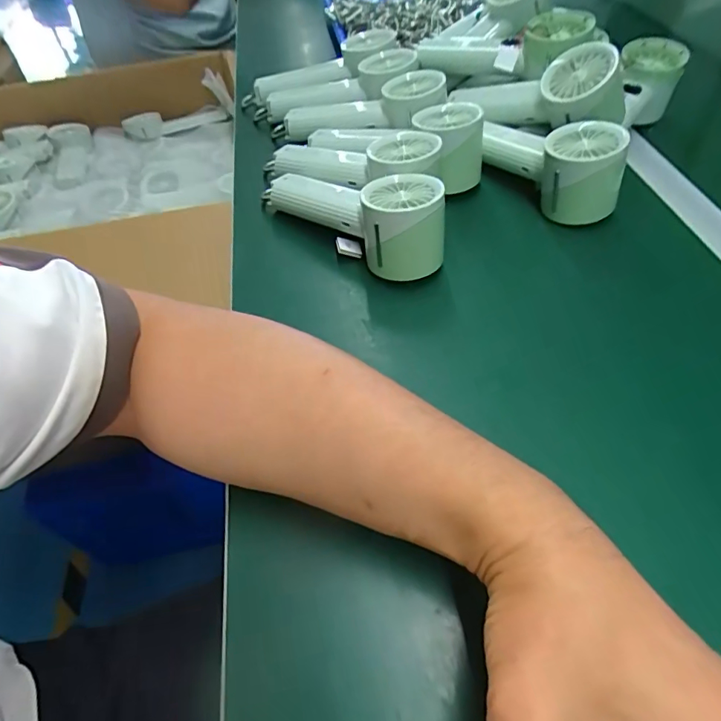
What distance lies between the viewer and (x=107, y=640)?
391mm

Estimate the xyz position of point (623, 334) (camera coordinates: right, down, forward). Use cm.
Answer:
(19.2, -1.9, 34.5)

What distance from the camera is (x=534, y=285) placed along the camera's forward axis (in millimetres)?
386

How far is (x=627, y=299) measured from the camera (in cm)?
35.7

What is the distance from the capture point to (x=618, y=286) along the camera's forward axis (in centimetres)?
36.6

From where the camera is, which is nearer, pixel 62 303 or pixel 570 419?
pixel 62 303

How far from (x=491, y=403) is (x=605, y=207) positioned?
209mm

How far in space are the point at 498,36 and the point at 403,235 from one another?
0.36 meters

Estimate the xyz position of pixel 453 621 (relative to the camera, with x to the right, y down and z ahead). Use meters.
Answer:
(0.046, 0.127, 0.230)

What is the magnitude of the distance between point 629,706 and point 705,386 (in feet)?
0.78

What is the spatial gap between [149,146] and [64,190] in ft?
0.58

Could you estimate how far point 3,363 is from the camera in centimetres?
20.3

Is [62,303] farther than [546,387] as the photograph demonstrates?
No

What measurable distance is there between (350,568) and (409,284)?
219 millimetres

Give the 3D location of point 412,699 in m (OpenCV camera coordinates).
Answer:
(0.024, 0.156, 0.217)

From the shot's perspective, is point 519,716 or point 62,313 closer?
point 519,716

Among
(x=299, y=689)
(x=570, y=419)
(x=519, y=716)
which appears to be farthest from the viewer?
(x=570, y=419)

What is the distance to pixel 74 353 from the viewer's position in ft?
0.74

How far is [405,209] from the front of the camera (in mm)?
335

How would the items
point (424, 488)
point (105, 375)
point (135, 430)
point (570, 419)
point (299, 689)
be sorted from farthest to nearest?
point (570, 419) → point (135, 430) → point (105, 375) → point (299, 689) → point (424, 488)

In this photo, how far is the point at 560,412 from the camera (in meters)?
0.33

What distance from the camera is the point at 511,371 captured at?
1.144 ft
